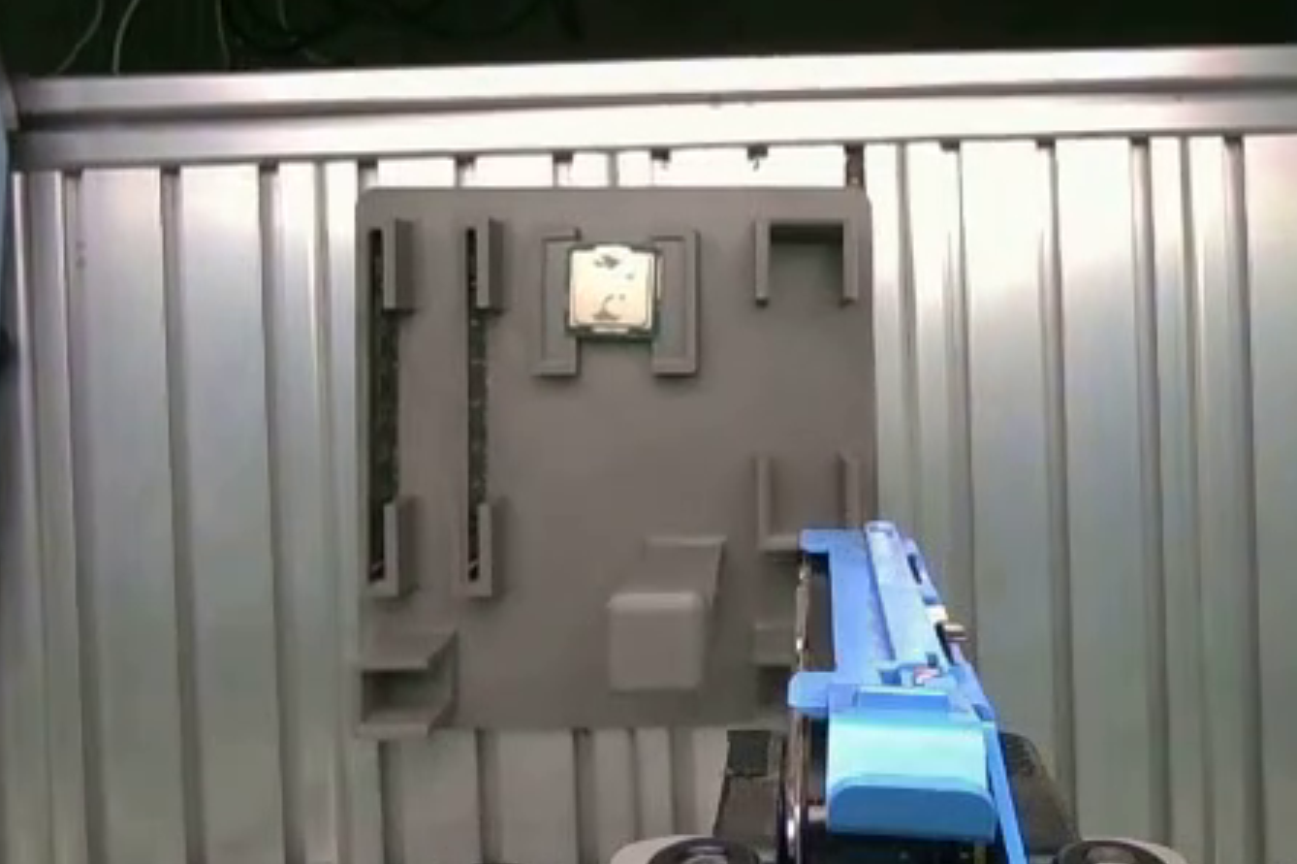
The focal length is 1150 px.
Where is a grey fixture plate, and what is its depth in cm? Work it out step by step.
Position in the image: (617, 469)
Opposite edges: (616, 190), (616, 728)
Size in the image = 728 - 190 = 538 px
True size: about 21.8 cm
Depth = focal length * true size / size in the image = 1150 * 21.8 / 538 = 46.6 cm
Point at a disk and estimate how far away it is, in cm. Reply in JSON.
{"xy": [894, 708], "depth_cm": 13.5}
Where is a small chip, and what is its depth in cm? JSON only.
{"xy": [609, 292], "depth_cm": 45.1}
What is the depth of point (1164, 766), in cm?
48.2
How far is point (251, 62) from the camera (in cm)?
129.3
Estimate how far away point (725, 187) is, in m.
0.466
